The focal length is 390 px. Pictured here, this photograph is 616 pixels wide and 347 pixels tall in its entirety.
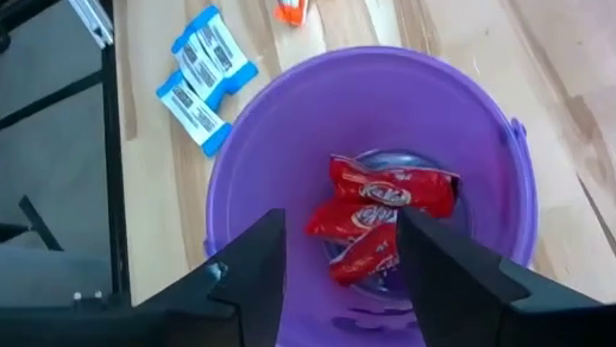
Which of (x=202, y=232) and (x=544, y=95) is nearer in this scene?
(x=544, y=95)

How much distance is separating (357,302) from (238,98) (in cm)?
20.4

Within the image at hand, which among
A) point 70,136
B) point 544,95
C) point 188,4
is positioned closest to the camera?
point 544,95

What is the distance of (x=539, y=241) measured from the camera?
9.30 inches

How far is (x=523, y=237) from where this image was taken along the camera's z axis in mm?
141

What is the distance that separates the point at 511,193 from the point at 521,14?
18.1 cm

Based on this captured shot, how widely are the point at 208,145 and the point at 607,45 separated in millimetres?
301

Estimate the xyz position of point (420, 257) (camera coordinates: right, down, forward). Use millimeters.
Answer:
(26, 19, 90)

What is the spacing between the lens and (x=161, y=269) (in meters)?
0.339

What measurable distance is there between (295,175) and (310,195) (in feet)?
0.094

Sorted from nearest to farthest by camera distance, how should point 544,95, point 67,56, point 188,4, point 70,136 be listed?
point 544,95, point 188,4, point 70,136, point 67,56

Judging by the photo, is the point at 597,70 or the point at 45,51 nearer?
the point at 597,70

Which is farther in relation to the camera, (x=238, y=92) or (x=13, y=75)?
(x=13, y=75)

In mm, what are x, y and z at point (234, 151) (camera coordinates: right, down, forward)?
(-38, -12, 203)

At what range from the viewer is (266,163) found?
0.221 m

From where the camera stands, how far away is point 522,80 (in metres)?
0.259

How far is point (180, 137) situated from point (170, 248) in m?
0.102

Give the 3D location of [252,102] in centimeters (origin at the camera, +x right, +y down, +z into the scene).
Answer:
(-2.8, -3.7, 20.0)

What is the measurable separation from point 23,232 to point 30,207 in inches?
4.47

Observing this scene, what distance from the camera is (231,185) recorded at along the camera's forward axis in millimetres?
205

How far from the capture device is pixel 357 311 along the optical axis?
23.2 cm

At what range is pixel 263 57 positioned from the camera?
1.140 ft

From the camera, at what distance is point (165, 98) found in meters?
0.359
